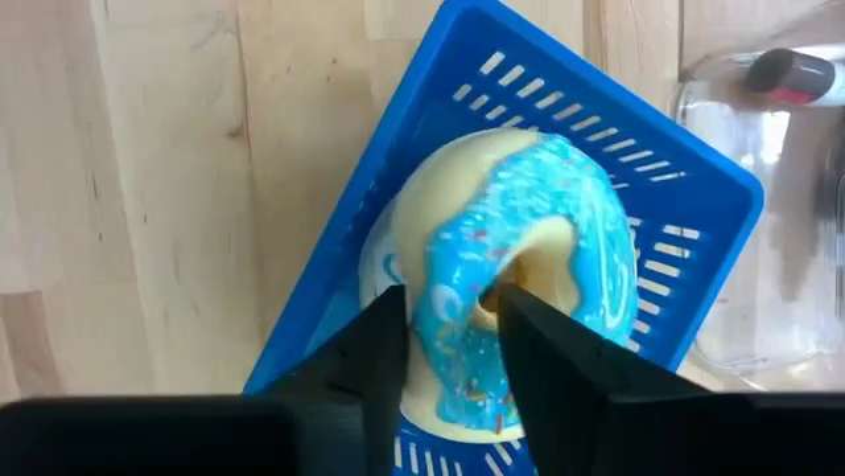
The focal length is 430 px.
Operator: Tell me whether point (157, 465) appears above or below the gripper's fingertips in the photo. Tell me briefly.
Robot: Point (157, 465) appears below the gripper's fingertips in the photo.
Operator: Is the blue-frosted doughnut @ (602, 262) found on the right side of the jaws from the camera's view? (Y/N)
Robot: Y
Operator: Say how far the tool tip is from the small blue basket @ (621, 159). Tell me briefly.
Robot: About 0.079 m.
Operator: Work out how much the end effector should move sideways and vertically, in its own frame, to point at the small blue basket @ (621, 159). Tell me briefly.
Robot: Move 0.057 m right and 0.029 m up.
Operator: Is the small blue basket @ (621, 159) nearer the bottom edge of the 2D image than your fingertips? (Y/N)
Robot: N.
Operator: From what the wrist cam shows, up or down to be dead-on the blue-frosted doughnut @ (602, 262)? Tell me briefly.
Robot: The answer is up.
